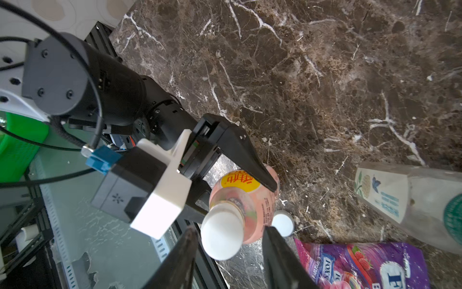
To pick up the white cap seen at x=222, y=228, how wide is it across? 0.030 metres
the depth at the white cap seen at x=222, y=228? 0.110 metres
